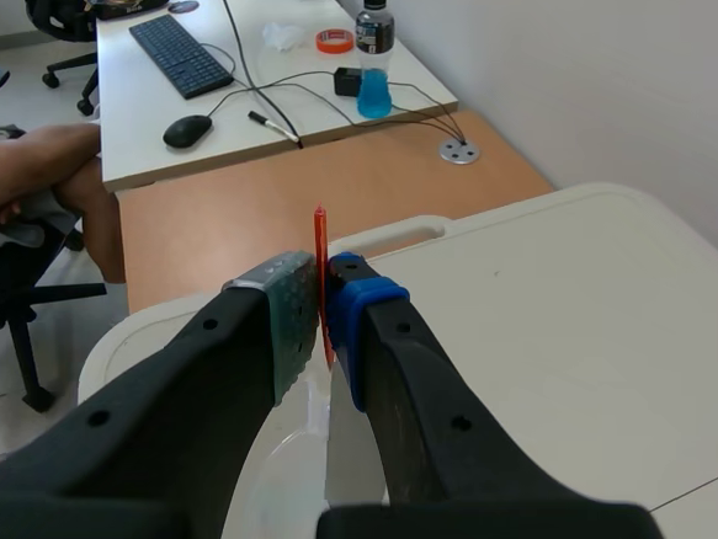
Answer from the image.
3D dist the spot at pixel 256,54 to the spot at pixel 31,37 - 2453 mm
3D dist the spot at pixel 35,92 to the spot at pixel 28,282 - 1749 mm
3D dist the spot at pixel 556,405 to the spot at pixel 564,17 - 595 mm
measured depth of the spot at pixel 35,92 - 2426 mm
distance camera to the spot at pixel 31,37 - 2739 mm
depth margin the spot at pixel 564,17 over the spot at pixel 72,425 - 615 mm
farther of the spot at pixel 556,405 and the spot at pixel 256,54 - the spot at pixel 256,54
